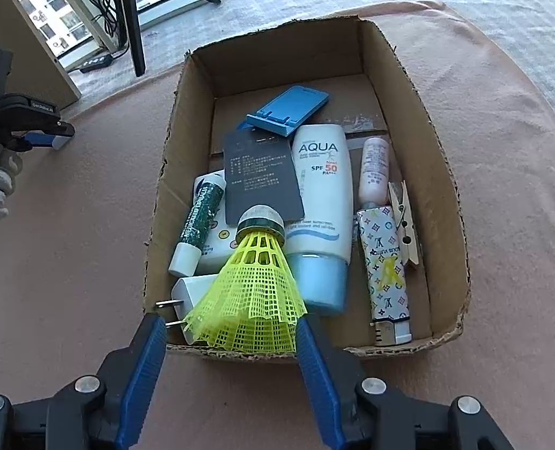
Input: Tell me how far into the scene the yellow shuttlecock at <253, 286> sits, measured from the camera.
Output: 14.8 cm
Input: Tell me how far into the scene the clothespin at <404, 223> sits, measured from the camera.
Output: 20.4 cm
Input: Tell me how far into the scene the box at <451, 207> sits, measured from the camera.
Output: 16.2 cm
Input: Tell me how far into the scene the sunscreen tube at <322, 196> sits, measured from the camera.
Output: 20.3 cm
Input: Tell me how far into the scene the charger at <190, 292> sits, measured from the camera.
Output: 17.3 cm
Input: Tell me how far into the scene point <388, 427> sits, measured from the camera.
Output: 6.2 cm
